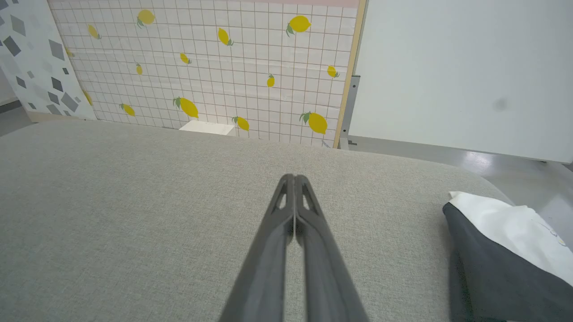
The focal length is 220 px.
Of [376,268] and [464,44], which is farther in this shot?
[464,44]

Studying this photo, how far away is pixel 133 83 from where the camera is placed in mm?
1011

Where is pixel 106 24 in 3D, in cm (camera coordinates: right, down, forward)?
(-74.7, -56.7, 87.4)

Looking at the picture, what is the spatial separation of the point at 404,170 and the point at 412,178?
28 mm

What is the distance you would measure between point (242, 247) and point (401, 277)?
0.172m

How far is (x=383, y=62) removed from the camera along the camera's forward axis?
35.31 inches

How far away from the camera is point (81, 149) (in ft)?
1.318

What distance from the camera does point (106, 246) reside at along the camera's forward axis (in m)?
0.241

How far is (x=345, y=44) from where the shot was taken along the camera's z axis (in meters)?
0.763

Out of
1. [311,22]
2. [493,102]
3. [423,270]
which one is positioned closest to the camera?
[423,270]

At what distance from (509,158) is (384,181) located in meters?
1.138

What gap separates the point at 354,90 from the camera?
96.9 centimetres

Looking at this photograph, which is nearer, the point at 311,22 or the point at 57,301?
the point at 57,301

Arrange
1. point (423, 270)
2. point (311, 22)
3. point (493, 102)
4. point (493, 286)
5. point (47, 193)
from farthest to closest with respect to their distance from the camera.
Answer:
1. point (493, 102)
2. point (311, 22)
3. point (47, 193)
4. point (423, 270)
5. point (493, 286)

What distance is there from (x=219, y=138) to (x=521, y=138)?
1.296 metres

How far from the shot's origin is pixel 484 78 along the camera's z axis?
2.806 ft

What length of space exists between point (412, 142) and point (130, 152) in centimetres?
112.0

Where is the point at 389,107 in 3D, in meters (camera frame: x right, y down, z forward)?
(0.461, -0.242, 0.992)

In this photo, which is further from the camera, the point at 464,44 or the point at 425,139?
the point at 425,139

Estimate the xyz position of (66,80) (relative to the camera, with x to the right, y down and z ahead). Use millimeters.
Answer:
(-1127, -412, 1071)

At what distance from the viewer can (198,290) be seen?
0.210 m

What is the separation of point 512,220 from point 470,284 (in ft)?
0.403

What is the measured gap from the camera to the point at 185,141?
44.1 cm
